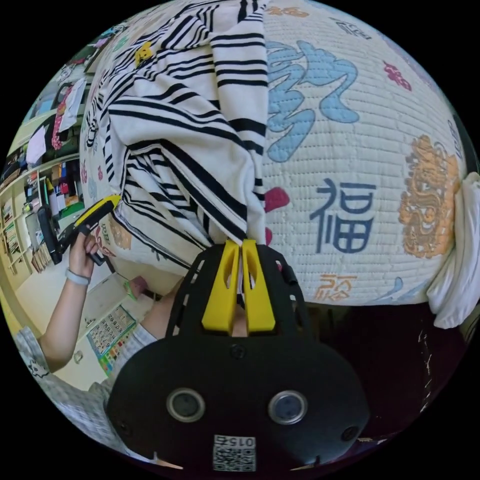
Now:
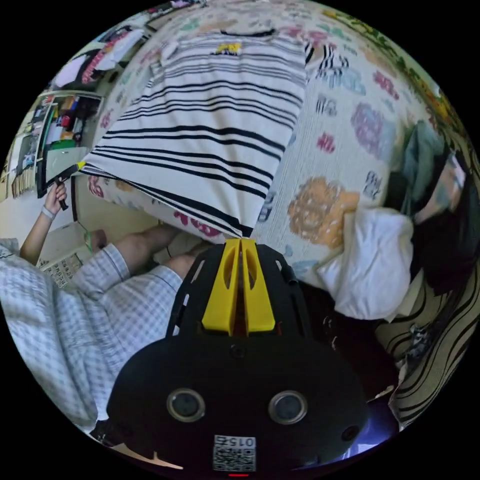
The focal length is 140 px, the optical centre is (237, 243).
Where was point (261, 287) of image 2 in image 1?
moved
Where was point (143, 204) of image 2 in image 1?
[150, 263]
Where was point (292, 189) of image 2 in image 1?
[395, 173]
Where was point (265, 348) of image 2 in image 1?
on the gripper
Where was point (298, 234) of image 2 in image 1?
[410, 256]
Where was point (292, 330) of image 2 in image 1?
on the gripper
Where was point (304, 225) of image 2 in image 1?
[418, 237]
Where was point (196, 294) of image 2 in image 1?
on the gripper
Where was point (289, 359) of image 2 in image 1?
on the gripper
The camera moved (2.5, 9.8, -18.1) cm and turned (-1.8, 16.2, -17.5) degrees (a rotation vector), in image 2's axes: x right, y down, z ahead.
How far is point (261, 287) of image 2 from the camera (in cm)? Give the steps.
In image 1: it moved, so can't triangulate
Estimated depth ≈ 7.6 cm
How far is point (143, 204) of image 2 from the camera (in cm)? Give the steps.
In image 1: (150, 263)
Lens distortion: too large to triangulate
Estimated depth ≈ 43.1 cm
